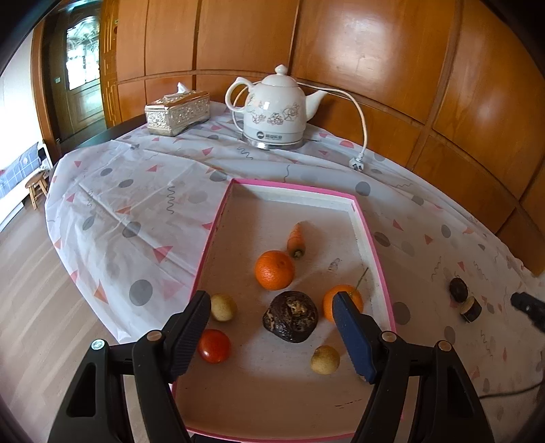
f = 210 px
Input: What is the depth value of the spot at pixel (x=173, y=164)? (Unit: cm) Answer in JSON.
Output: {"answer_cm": 36.2}
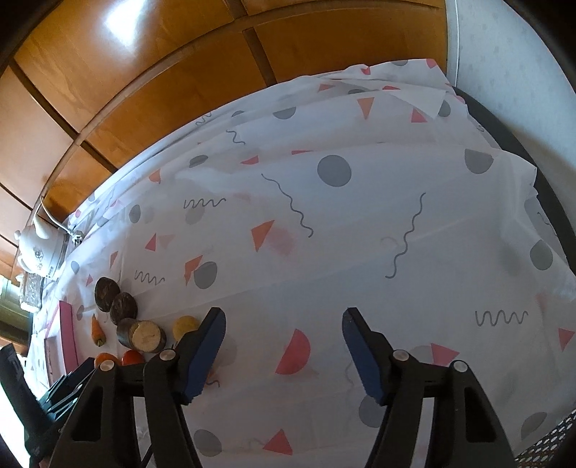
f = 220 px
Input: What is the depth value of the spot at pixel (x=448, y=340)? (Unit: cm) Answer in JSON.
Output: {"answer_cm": 12.6}
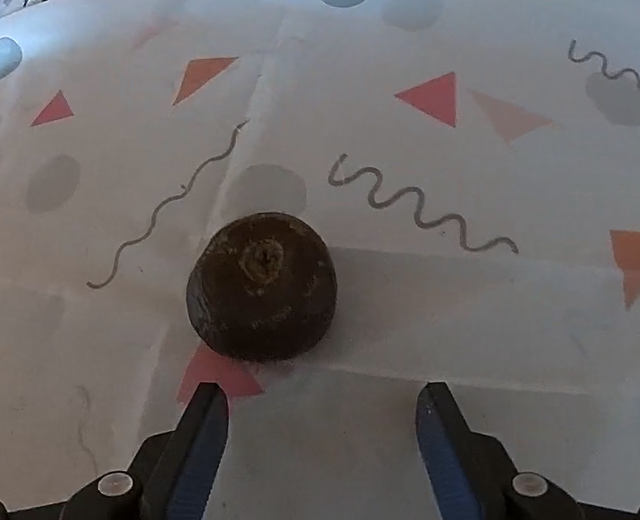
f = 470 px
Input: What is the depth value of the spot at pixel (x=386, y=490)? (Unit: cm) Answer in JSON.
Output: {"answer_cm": 11.4}
